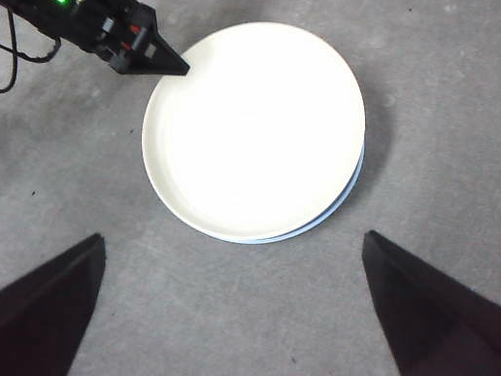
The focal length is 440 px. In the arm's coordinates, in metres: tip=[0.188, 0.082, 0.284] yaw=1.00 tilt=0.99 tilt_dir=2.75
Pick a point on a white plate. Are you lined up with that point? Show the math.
White plate: pixel (252, 138)
Going straight down, the gripper lands at: (319, 370)
Error right in the image ≈ -0.039 m
Error up in the image ≈ 0.192 m
Image right, in the arm's axes = (cos(yaw), sin(yaw)) = (cos(1.00), sin(1.00)) = (0.540, 0.841)
Image up, in the arm's axes = (-sin(yaw), cos(yaw)) = (-0.841, 0.540)
Move = error right × image right + error up × image up = -0.039 × (0.540, 0.841) + 0.192 × (-0.841, 0.540) = (-0.183, 0.071) m
Target = tip + move = (0.188, 0.082) + (-0.183, 0.071) = (0.005, 0.153) m
Distance to move = √((-0.183)² + 0.071²) = 0.196 m
Lined up (within 0.02 m)? 0.196 ≥ 0.02, so no
